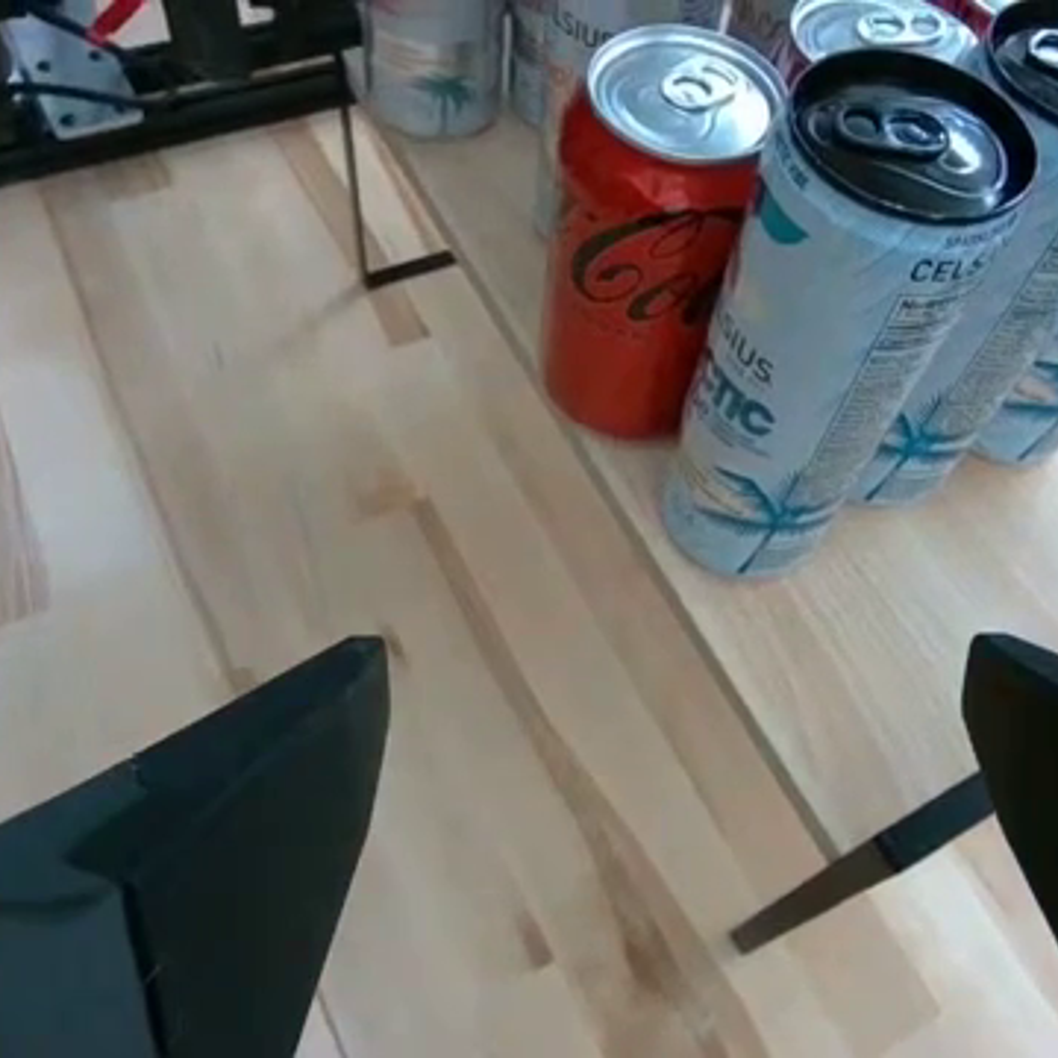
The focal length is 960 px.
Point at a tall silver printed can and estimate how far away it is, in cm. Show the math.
Location: (442, 92)
Edge pixels: (365, 69), (501, 69)
Size in the image = 501 - 365 = 136 px
Actual size: about 5.4 cm
Depth = focal length * actual size / size in the image = 960 * 5.4 / 136 = 38.1 cm
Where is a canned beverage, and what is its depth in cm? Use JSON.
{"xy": [897, 157], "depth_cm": 19.6}
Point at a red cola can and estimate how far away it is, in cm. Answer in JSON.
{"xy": [677, 107], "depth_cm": 24.4}
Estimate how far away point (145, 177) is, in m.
0.57
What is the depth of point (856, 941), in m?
0.40
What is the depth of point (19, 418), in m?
0.48
